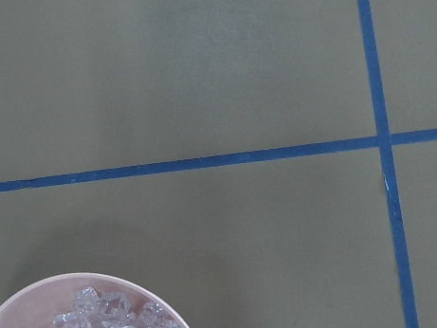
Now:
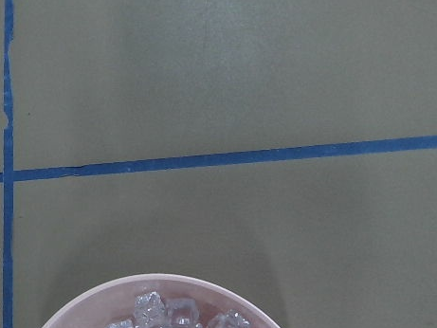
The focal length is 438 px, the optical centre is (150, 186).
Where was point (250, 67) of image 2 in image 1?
[175, 87]
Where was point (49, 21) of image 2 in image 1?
[2, 51]
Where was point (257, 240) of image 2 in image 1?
[183, 238]
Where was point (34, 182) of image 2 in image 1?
out of view
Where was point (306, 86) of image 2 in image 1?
[223, 102]
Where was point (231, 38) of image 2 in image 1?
[159, 61]
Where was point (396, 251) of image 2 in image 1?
[301, 244]
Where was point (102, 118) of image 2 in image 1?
[50, 136]
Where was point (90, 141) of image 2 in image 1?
[40, 157]
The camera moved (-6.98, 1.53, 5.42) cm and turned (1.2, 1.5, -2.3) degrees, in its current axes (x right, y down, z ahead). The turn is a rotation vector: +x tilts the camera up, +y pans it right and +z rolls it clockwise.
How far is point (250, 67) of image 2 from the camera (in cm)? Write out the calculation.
In image 1: (175, 87)
Lens distortion: small
Corrected for the turn = (175, 87) rotated by (-1.2, -1.5, 2.3) degrees = (167, 98)
Disparity in x = 167 - 250 = -83 px
Pixels from centre = 167 - 150 = 17 px
Depth = (focal length · move right - pixels from centre · move ahead) / disparity = (438 · (-6.98) - 17 · 5.42) / (-83) = (-3057.24 - 92.14) / (-83) = -3149.38 / (-83) = 37.9 cm
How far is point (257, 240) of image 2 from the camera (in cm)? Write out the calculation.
In image 1: (183, 238)
Lens distortion: small
Corrected for the turn = (183, 238) rotated by (-1.2, -1.5, 2.3) degrees = (169, 248)
Disparity in x = 169 - 257 = -88 px
Pixels from centre = 169 - 150 = 19 px
Depth = (focal length · move right - pixels from centre · move ahead) / disparity = (438 · (-6.98) - 19 · 5.42) / (-88) = (-3057.24 - 102.98) / (-88) = -3160.22 / (-88) = 35.9 cm
